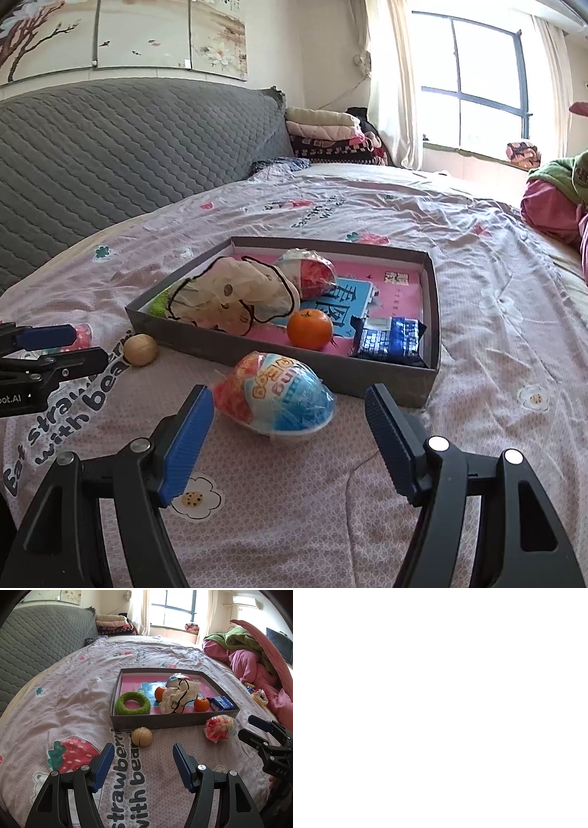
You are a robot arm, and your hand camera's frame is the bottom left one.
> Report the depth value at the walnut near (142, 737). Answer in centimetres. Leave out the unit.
16.8
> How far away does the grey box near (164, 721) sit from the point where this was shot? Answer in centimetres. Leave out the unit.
19.9
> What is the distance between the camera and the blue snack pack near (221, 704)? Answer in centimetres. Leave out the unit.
22.7
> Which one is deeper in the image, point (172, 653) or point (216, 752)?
point (172, 653)
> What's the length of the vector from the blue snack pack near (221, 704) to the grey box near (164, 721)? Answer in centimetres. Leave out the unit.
15.7
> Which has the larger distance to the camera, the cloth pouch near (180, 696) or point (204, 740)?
point (204, 740)
